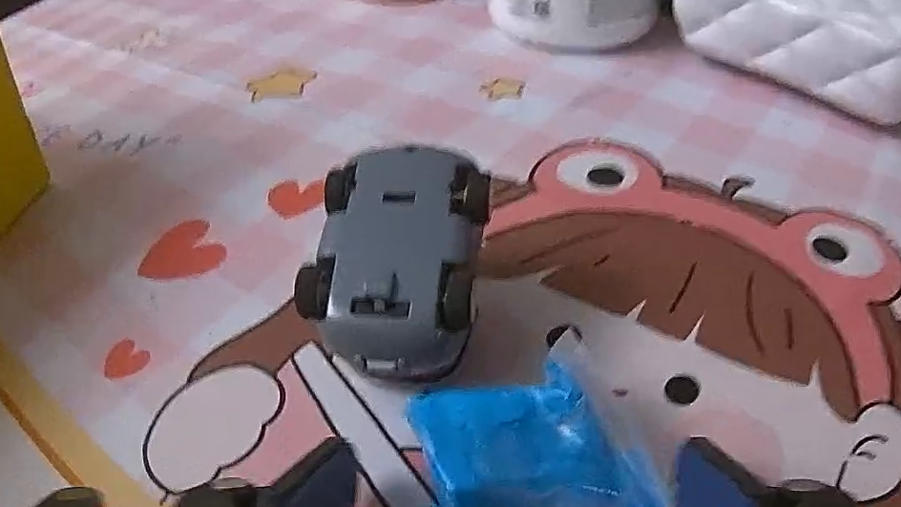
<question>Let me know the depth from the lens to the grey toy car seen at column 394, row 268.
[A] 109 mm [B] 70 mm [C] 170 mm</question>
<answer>C</answer>
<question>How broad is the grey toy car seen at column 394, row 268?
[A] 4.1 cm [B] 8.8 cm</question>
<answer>A</answer>
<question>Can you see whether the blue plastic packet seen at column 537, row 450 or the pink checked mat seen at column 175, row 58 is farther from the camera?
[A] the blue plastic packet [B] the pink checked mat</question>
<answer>B</answer>
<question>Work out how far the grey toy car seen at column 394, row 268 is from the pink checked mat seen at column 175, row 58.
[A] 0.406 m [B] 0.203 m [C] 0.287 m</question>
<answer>C</answer>
